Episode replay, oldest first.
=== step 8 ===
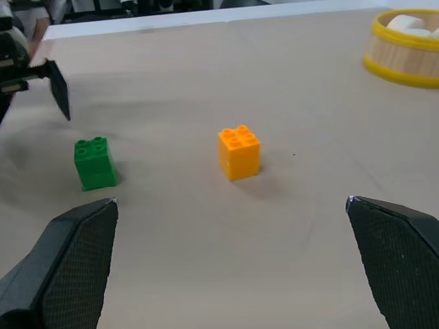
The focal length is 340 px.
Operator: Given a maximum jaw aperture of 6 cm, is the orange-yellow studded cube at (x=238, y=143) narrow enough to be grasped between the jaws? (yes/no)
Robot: yes
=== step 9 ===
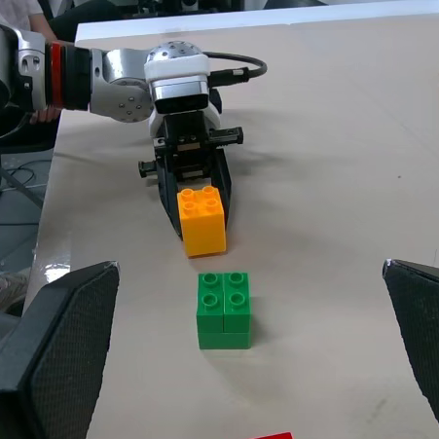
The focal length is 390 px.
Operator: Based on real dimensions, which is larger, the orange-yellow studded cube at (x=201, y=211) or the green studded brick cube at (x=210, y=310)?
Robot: the orange-yellow studded cube
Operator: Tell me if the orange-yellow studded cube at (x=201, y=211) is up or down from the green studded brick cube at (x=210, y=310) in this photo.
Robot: up
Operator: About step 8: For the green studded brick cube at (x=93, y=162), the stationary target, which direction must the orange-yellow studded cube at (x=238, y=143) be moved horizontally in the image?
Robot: left
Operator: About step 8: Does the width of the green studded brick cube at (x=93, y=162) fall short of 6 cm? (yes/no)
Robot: yes
